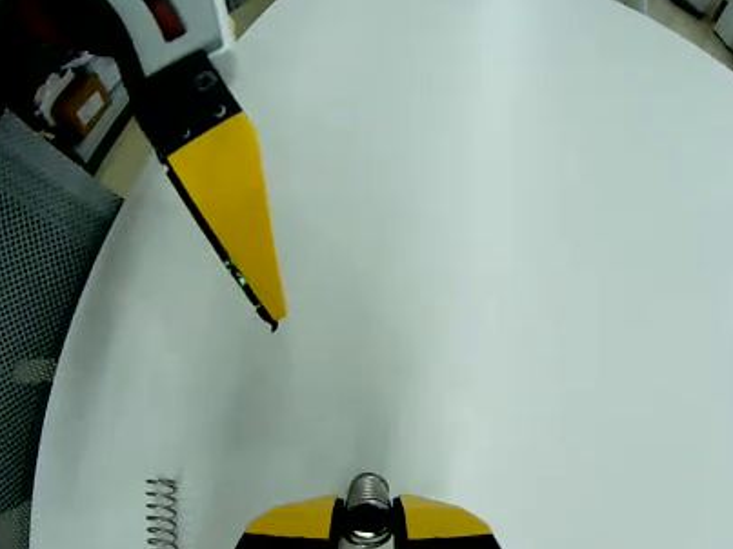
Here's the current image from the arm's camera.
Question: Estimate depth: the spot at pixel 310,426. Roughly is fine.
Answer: 16 centimeters

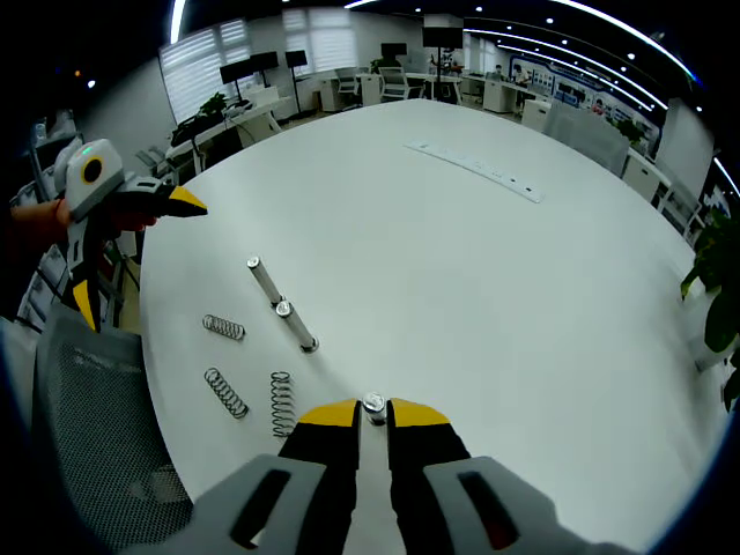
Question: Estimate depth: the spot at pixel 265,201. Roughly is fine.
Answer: 35 centimeters

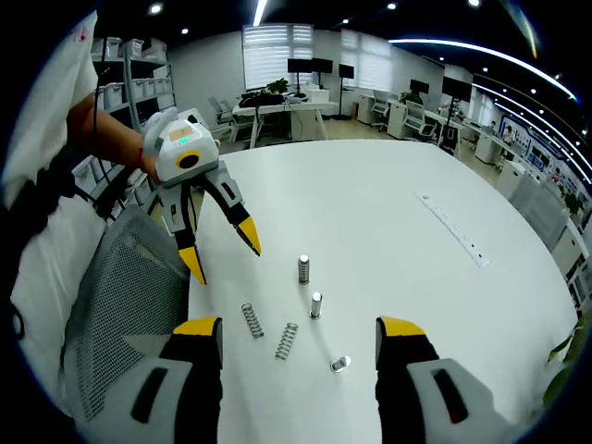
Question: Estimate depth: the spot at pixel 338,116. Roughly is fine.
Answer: 423 centimeters

